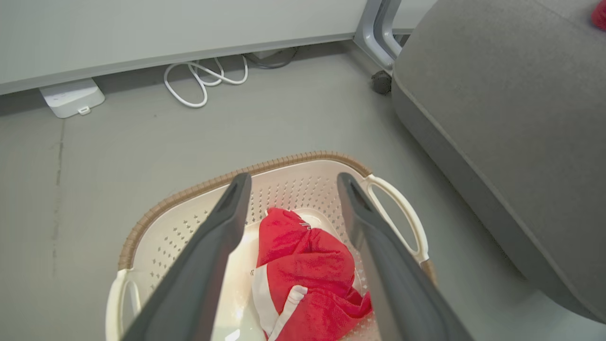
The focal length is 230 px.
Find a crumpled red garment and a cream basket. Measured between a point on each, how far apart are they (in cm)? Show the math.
Crumpled red garment: at (307, 274), depth ~ 29.0 cm
Cream basket: at (161, 209), depth ~ 23.3 cm
Difference in the image plane ~ 17.7 cm
Depth difference = 29.0 - 23.3 = 5.7 cm
Distance = sqrt(difference in the image plane**2 + depth difference**2) = sqrt(17.7**2 + 5.7**2) = 18.6 cm
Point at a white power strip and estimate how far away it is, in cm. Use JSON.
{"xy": [71, 96], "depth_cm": 42.8}
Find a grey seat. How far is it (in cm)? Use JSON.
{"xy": [496, 104], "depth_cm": 33.2}
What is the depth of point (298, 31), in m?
0.564
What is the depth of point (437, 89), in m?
0.409
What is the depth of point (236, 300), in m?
0.322
